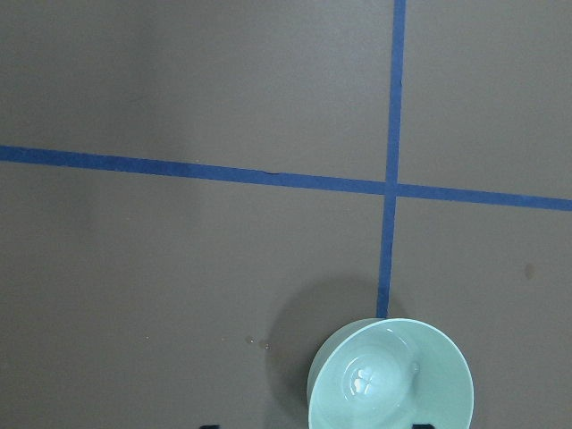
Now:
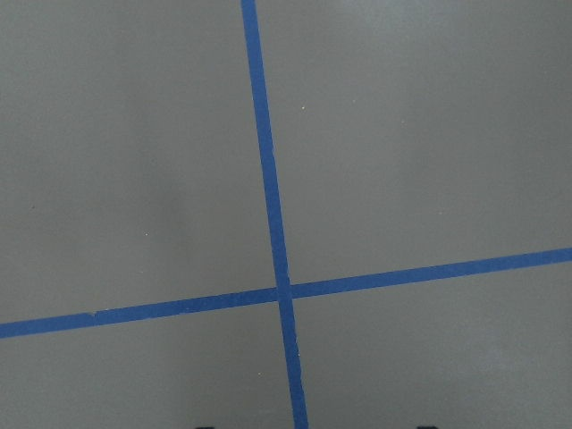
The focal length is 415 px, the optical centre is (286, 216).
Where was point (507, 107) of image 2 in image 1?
out of view
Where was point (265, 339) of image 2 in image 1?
out of view
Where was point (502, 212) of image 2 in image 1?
[71, 103]
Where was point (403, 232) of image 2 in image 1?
out of view
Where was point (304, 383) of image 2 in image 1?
out of view
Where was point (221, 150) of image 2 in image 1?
out of view
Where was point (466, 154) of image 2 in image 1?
[40, 29]
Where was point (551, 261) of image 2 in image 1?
[120, 170]
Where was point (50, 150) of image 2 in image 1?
out of view
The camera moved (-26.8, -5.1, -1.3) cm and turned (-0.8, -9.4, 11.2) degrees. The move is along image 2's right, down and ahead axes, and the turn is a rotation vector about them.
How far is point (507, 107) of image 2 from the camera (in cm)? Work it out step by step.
In image 1: out of view, so can't triangulate
Depth by eye ≈ 30.6 cm
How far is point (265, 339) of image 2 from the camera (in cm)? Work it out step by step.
In image 1: out of view, so can't triangulate
Depth by eye ≈ 30.0 cm
